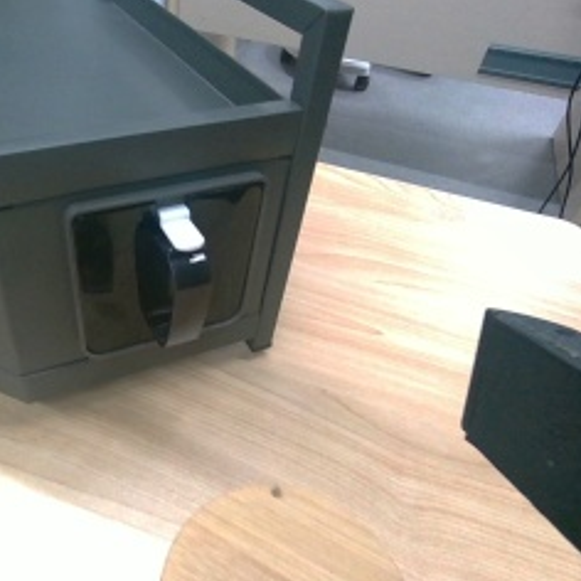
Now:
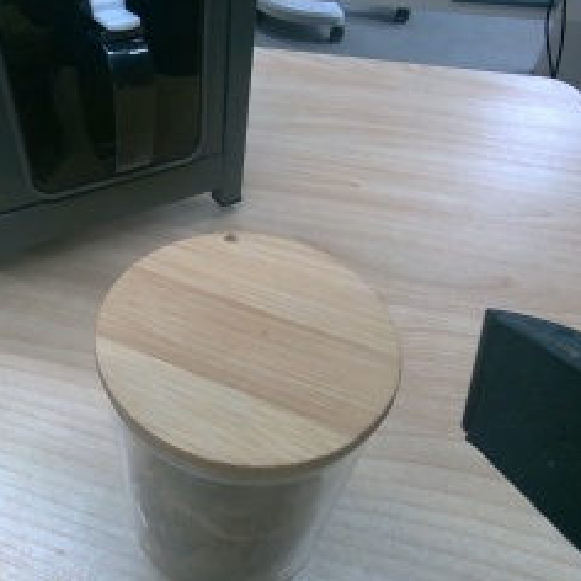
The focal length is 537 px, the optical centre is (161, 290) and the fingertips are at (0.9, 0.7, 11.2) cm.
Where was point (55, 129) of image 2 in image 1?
[110, 298]
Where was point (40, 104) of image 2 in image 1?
[103, 286]
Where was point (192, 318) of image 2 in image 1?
out of view
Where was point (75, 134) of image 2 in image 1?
[128, 301]
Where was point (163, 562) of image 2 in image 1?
out of view
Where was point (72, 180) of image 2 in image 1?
[122, 341]
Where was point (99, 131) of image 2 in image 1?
[153, 305]
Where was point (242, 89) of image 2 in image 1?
[285, 261]
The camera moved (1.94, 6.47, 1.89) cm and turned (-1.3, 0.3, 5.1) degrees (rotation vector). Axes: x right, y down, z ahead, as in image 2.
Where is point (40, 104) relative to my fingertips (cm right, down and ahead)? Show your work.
Match in image 1: (103, 286)
Lens distortion: small
With the camera's turn undone = (103, 286) rotated by (1.3, -0.3, -5.1) degrees = (99, 279)
Parallax in y = 279 - 104 = 175 px
Pixels from centre = 279 - 290 = -11 px
Depth = (focal length · move down - pixels from centre · move ahead) / parallax = (537 · 6.47 - (-11) · 1.89) / 175 = (3474.39 - (-20.79)) / 175 = 3495.18 / 175 = 20.0 cm
Right of the camera = (x - centre x) · depth / focal length = (40 - 161) · 20.0 / 537 = -4.5 cm
Down from the camera = (y - centre y) · depth / focal length = (104 - 290) · 20.0 / 537 = -6.9 cm
From the fingertips = (right, down, depth) - fingertips = (-4.5, -6.9, 20.0) - (0.9, 0.7, 11.2) = (-5.4, -7.6, 8.8) cm
Between the fingers? no
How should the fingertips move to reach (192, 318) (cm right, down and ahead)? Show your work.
Match in image 1: out of view, so can't triangulate
Estimated depth ≈ 11.9 cm
Right of the camera = (x - centre x) · depth / focal length = (192 - 161) · 11.9 / 537 = 0.7 cm
Down from the camera = (y - centre y) · depth / focal length = (318 - 290) · 11.9 / 537 = 0.6 cm
From the fingertips = (right, down, depth) - fingertips = (0.7, 0.6, 11.9) - (0.9, 0.7, 11.2) = (-0.2, -0.1, 0.7) cm
Between the fingers? maybe
